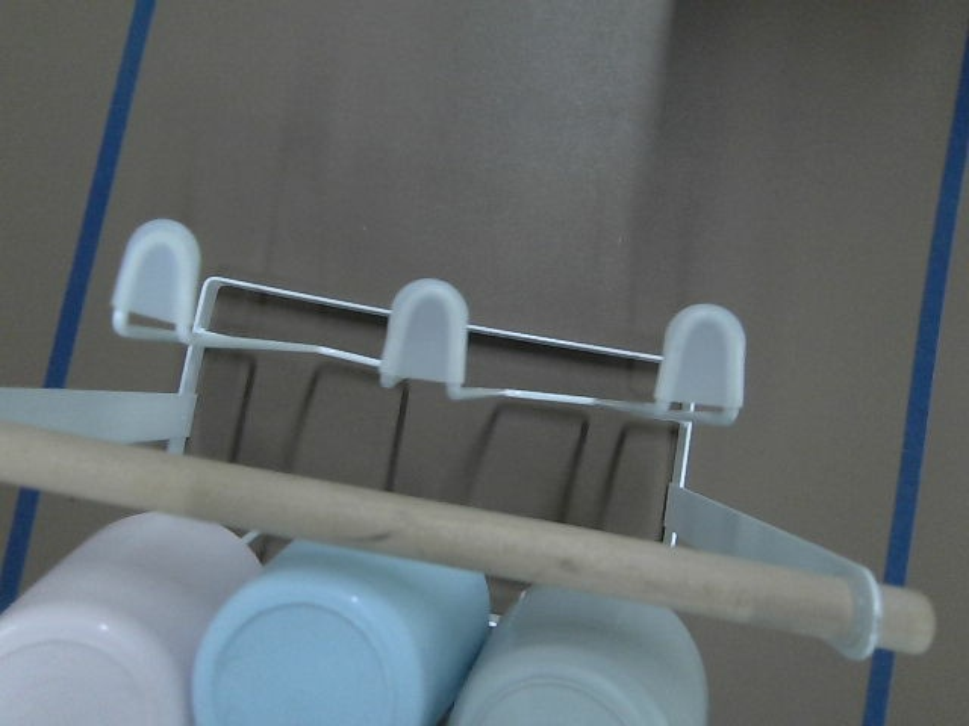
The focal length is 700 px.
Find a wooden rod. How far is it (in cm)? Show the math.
Location: (517, 548)
Edge pixels: (419, 558), (430, 500)
Apparent size = √((430 - 419)² + (558 - 500)²) = 59 px
Real size ≈ 1.2 cm
Depth = focal length × real size / apparent size = 700 × 1.2 / 59 = 14.2 cm
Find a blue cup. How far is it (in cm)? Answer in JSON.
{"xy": [341, 636], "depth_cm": 16.2}
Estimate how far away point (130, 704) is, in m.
0.162
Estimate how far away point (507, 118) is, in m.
0.336
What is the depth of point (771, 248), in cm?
33.0
